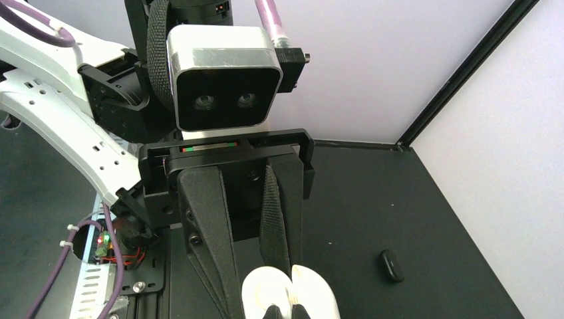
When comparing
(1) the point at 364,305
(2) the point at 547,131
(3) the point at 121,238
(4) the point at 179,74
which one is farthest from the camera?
(2) the point at 547,131

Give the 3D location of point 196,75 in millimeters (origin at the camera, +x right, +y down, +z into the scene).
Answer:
(-29, -30, 100)

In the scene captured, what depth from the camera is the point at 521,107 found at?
0.638m

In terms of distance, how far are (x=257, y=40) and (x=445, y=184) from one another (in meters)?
0.864

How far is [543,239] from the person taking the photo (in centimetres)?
59.4

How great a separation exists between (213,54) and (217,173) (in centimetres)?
5.9

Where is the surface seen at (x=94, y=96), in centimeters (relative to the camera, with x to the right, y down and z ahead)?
(-15.6, -5.5, 24.2)

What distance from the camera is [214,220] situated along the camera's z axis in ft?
0.431

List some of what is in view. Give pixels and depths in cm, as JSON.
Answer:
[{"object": "white charging case", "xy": [312, 292], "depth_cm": 12.3}]

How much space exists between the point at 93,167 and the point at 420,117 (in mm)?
861

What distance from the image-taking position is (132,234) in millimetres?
395

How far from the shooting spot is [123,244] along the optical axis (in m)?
0.455

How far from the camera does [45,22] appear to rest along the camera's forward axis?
0.845ft

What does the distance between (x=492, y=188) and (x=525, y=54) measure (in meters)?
0.309

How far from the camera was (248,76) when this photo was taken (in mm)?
108

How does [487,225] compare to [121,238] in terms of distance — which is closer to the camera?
[121,238]

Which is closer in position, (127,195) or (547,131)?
(127,195)

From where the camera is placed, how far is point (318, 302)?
0.120 m
